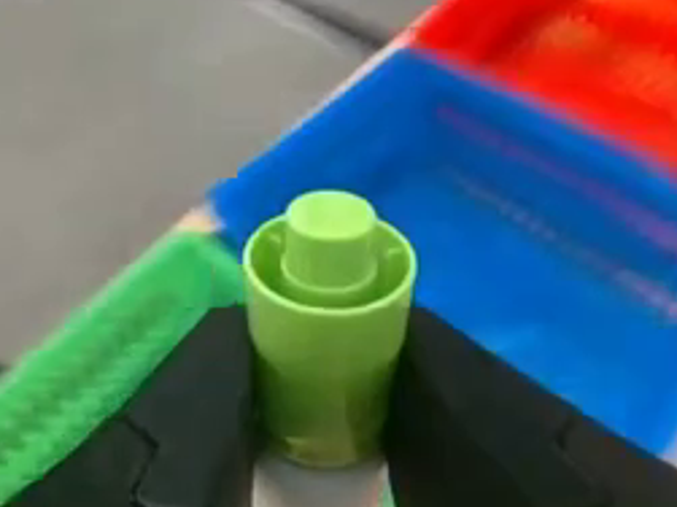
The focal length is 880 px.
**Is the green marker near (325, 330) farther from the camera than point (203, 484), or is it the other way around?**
green marker near (325, 330)

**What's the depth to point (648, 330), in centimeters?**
32.8

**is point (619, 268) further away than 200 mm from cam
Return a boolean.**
True

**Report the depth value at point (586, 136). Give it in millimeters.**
310

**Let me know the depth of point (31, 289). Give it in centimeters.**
133.6

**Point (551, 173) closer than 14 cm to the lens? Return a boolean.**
False

